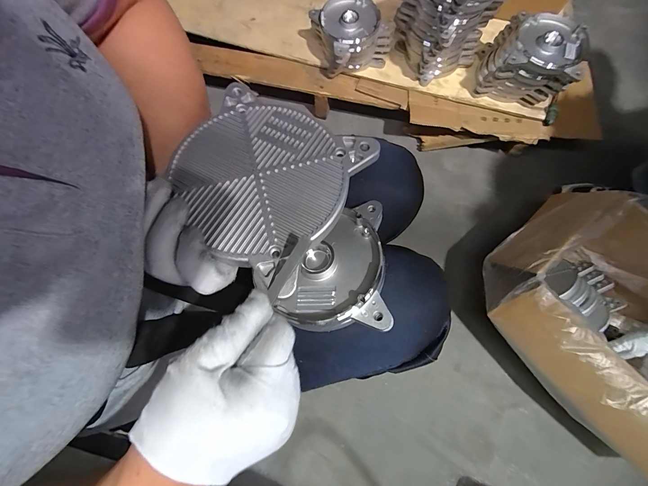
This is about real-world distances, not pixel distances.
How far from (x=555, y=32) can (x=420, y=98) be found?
264mm

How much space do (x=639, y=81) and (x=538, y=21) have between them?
0.55 metres

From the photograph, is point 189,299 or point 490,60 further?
point 490,60

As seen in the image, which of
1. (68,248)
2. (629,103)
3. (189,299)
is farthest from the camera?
(629,103)

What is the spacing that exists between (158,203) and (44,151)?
0.212 feet

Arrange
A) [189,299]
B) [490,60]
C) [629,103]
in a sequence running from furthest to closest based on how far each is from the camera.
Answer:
[629,103] > [490,60] > [189,299]

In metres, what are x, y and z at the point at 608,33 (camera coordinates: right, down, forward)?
(0.864, -0.636, 0.911)

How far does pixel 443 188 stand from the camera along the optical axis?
756 millimetres

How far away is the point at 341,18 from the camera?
66.5 centimetres

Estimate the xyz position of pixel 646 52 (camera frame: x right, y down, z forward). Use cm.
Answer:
(94.7, -55.9, 88.0)

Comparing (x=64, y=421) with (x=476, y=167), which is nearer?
(x=64, y=421)

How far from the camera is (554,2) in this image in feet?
2.25

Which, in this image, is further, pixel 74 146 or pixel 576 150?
pixel 576 150

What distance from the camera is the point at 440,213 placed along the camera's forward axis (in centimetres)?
73.1

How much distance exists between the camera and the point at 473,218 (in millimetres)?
740

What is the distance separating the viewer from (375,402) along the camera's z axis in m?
0.65

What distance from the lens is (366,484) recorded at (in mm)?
599

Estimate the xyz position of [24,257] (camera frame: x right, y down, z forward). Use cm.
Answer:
(-14.3, 0.7, 14.4)

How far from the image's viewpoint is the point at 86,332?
16.1 cm

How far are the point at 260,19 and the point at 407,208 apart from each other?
70.5 cm

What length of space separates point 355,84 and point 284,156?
615mm

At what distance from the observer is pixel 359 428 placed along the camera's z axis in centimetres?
63.5

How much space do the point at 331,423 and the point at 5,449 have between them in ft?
1.98
